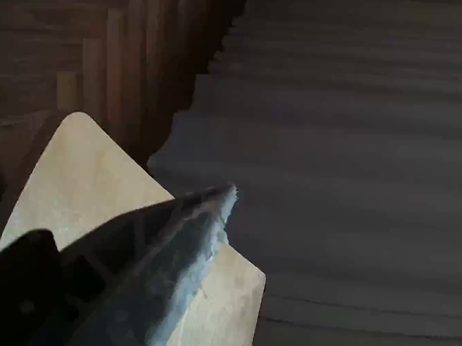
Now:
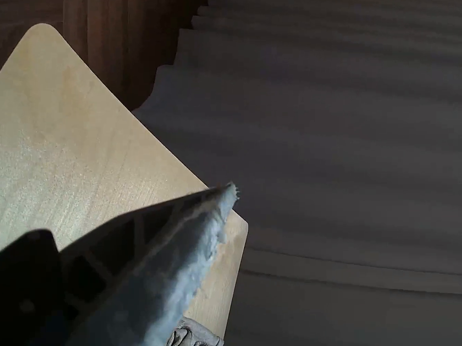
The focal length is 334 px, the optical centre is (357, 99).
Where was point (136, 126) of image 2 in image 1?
[163, 194]
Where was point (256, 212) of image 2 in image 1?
[270, 260]
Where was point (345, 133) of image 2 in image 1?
[359, 175]
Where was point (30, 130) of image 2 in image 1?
[66, 211]
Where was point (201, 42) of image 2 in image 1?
[217, 86]
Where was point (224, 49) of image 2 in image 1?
[239, 93]
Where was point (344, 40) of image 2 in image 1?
[355, 81]
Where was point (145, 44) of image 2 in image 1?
[163, 90]
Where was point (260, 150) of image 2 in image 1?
[275, 194]
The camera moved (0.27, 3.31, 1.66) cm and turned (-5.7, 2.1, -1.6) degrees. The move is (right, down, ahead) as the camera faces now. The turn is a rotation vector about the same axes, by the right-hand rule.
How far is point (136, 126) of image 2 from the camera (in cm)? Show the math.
In image 1: (163, 194)
Lens distortion: too large to triangulate
Estimated depth ~ 30.9 cm
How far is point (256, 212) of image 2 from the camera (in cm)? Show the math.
In image 1: (270, 260)
Lens distortion: too large to triangulate
Estimated depth ~ 116.8 cm
